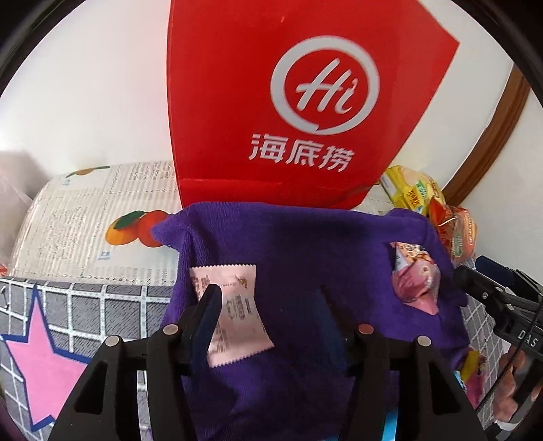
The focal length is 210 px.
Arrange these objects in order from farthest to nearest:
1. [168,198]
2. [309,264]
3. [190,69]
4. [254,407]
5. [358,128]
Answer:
[168,198] → [309,264] → [358,128] → [254,407] → [190,69]

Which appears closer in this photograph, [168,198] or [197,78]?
[197,78]

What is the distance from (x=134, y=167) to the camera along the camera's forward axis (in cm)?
24.1

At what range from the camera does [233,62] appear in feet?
0.315

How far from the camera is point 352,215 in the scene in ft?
0.714

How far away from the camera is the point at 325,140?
6.25 inches

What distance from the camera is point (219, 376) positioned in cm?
12.7

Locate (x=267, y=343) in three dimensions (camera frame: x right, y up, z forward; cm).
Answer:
(0.0, -8.7, 15.2)

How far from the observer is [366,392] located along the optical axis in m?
0.045

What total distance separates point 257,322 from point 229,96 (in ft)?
0.546

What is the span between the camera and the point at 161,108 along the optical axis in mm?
197

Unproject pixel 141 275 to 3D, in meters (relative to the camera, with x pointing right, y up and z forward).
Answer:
(-0.118, -0.038, 0.167)

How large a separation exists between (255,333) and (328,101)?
7.27 inches

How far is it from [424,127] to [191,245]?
43.7cm

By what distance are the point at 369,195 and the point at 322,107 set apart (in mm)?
227

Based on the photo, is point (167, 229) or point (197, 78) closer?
point (197, 78)

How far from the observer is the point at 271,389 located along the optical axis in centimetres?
13.3

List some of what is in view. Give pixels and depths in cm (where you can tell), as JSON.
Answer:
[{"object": "fruit-print box", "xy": [95, 223], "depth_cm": 18.2}, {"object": "purple cloth", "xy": [305, 257], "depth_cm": 20.5}, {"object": "flat pink sachet", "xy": [237, 311], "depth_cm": 14.7}, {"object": "pink star", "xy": [44, 356]}]
